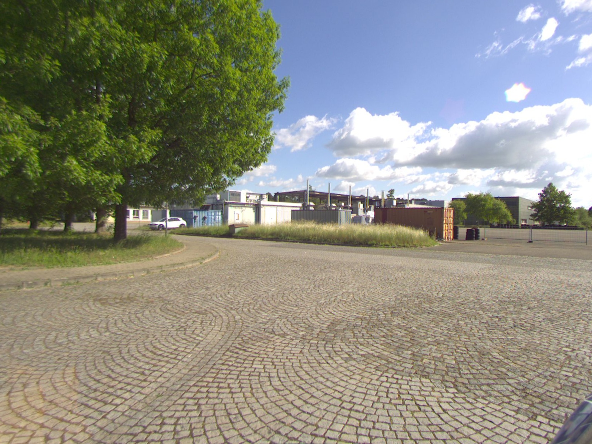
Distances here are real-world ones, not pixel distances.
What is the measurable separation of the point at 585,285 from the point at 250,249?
13.6 m

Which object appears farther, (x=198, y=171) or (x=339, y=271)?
(x=198, y=171)

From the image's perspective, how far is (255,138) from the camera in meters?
13.9

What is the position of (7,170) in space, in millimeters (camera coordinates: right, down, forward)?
(-7099, -1222, 9112)

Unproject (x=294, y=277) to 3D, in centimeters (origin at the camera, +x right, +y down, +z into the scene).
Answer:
(-4, 135, 932)

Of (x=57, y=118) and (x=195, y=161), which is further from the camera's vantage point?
(x=195, y=161)

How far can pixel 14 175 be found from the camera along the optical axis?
30.3 ft

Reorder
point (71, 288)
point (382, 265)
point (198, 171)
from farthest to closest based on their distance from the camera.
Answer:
point (198, 171)
point (382, 265)
point (71, 288)

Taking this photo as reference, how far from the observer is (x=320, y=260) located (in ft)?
44.3

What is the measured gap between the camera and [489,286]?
834 centimetres

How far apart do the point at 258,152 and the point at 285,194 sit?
61366mm

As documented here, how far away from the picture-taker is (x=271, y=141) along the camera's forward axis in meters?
15.3

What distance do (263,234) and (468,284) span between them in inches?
908

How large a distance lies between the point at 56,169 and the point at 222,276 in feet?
14.7

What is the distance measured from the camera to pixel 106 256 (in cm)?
1137

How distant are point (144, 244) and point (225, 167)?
4.16m

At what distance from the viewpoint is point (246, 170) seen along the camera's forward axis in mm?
16280

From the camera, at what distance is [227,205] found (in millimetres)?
53742

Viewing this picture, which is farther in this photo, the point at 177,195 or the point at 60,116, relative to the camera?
the point at 177,195

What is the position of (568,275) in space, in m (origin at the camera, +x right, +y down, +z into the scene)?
(7.76, 1.45, 10.39)

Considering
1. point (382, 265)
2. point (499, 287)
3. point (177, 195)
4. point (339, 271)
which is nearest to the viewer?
point (499, 287)

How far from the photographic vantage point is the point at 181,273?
33.2 ft

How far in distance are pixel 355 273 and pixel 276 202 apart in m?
50.5
